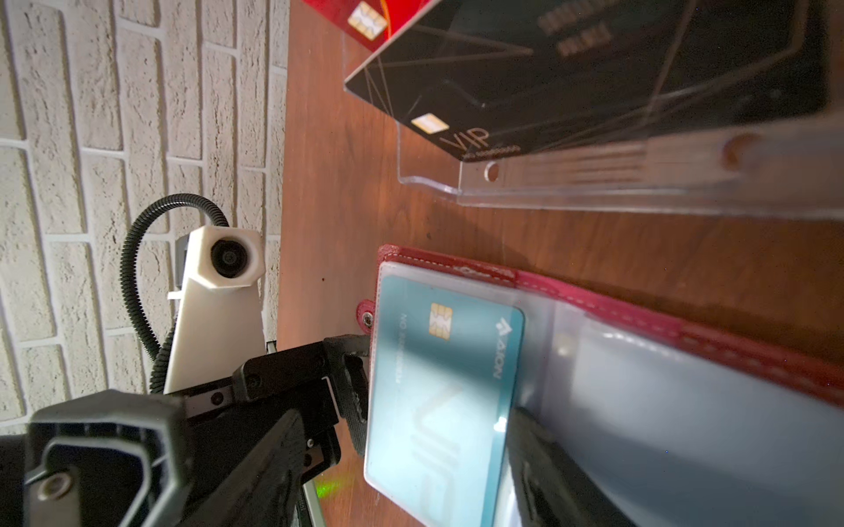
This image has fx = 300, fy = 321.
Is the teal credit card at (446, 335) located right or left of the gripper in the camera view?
right
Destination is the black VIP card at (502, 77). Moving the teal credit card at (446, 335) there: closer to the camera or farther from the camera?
closer
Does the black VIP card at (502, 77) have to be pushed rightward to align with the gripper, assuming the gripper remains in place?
No
